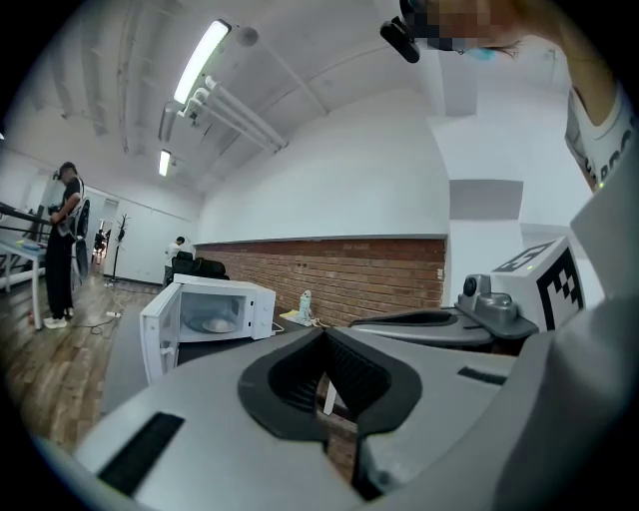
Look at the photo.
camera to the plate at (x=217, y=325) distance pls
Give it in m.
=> 0.56 metres
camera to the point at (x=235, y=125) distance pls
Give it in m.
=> 1.41 metres
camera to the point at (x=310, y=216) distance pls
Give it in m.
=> 1.28 metres
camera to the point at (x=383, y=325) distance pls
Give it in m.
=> 0.11 metres
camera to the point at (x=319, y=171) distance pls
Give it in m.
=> 1.33 metres
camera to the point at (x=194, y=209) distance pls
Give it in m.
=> 3.86 metres
